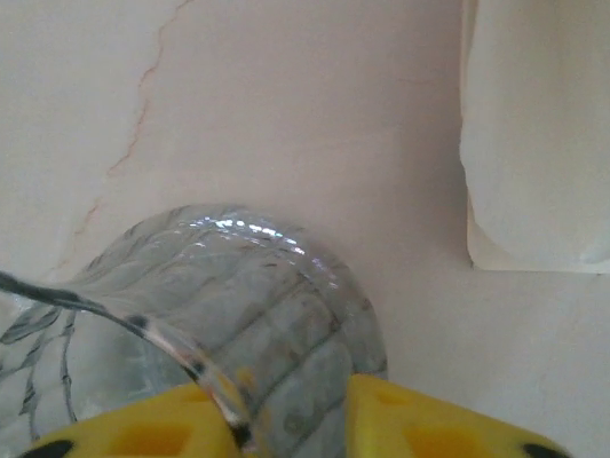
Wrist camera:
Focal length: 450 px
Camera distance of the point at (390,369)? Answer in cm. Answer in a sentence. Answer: The point at (390,369) appears at a camera distance of 15.7 centimetres.
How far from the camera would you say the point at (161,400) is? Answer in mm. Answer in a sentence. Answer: The estimated depth of the point at (161,400) from the camera is 75 millimetres.
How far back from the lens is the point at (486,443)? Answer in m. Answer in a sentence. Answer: Measured from the camera, the point at (486,443) is 0.064 metres away.
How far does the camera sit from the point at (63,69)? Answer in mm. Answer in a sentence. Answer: Looking through the camera, the point at (63,69) is about 176 millimetres away.
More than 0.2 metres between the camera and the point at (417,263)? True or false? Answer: False.
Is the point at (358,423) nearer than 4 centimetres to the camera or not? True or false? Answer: False.
